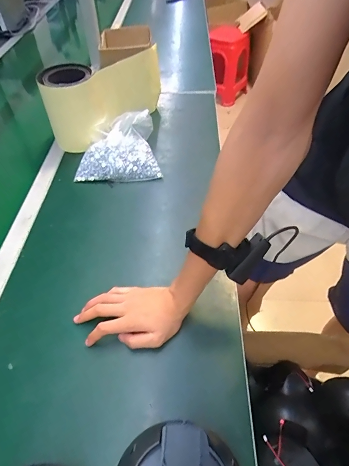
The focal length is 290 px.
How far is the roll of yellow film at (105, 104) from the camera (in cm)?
76.8
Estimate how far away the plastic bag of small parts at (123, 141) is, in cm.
70.5
